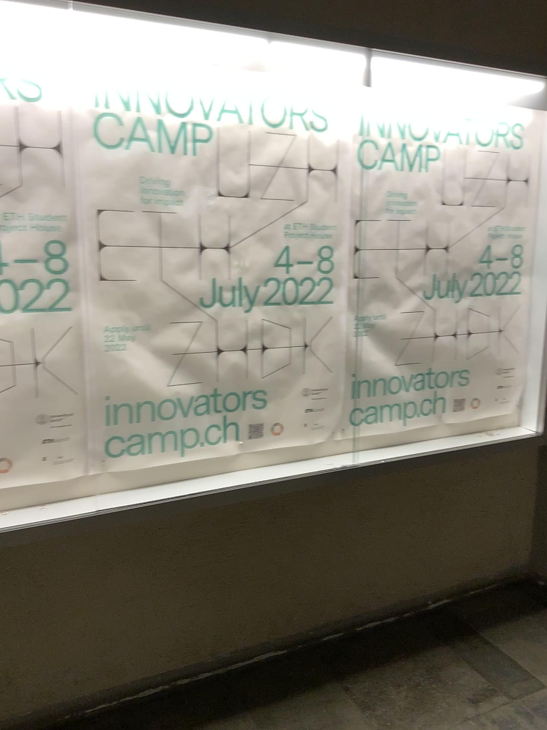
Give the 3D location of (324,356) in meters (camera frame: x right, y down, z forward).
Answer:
(0.19, 0.00, 2.19)

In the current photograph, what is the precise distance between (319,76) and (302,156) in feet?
0.82

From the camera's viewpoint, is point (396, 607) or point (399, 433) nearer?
point (399, 433)

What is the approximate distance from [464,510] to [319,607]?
30.3 inches

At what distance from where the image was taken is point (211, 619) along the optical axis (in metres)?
2.21

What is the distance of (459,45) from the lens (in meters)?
2.22

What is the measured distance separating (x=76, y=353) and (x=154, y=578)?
83cm

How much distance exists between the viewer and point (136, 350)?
6.21 feet

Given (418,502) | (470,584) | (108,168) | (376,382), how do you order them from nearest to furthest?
(108,168), (376,382), (418,502), (470,584)

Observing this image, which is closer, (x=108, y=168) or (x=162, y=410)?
(x=108, y=168)

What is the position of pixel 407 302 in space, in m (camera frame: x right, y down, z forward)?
(0.51, -0.21, 2.30)

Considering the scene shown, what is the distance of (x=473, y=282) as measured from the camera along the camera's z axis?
241cm

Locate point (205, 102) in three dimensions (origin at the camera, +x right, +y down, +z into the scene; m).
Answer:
(-0.20, -0.77, 1.85)

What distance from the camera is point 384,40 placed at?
6.62 feet

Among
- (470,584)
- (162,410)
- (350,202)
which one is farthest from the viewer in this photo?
(470,584)

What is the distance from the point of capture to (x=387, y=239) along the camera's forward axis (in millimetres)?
2211

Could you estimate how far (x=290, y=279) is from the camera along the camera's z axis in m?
2.08

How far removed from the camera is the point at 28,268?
5.67 ft

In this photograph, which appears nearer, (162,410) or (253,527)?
(162,410)

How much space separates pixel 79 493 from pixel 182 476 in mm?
333

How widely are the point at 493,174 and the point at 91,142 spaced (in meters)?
1.51

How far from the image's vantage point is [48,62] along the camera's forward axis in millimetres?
1640

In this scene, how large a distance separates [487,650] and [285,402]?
128cm
